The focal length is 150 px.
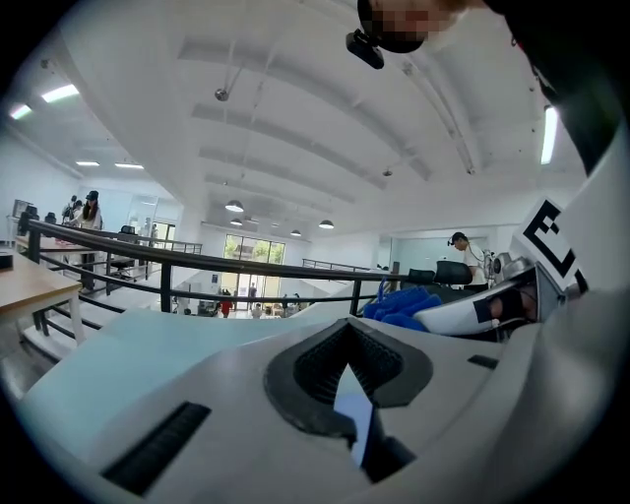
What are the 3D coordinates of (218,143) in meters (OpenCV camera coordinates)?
(-2.394, -2.660, 2.915)

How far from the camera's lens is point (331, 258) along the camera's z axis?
5.95m

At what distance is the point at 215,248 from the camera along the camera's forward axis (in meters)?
5.53

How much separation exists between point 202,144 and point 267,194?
2.66m

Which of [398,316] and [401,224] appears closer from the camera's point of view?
[398,316]

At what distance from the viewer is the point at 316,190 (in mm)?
4862

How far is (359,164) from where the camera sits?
11.772 ft

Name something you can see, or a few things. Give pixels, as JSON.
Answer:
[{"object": "black railing", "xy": [164, 286]}]

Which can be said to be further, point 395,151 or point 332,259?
point 332,259

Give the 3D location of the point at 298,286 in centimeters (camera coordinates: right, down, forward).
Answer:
(-64.0, 185.8, 681.4)

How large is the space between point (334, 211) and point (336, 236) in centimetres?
113.5

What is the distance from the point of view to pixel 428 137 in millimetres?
2038

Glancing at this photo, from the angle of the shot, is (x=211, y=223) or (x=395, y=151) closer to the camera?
(x=395, y=151)

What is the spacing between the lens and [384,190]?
4.35 metres

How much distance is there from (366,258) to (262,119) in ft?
16.15

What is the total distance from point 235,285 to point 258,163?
5.24 metres

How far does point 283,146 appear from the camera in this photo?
3.14 metres

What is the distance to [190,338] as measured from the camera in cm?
37.1
